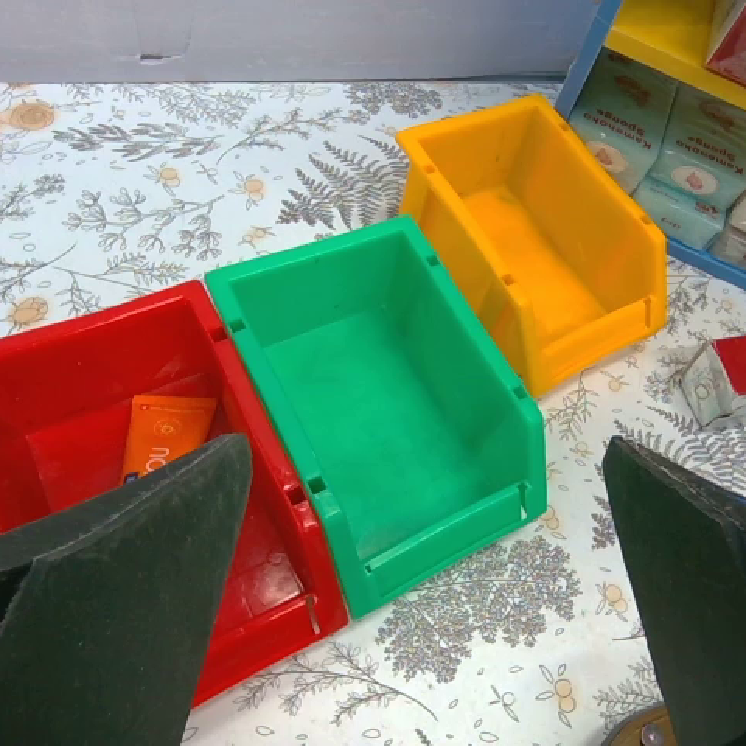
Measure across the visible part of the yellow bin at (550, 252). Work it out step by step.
True size ≈ 18.2 cm
Edges: (457, 117), (620, 347)
Apparent size = √((620 − 457)² + (347 − 117)²) = 282 px
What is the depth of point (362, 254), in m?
0.34
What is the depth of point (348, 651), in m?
0.31
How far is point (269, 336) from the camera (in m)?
0.37
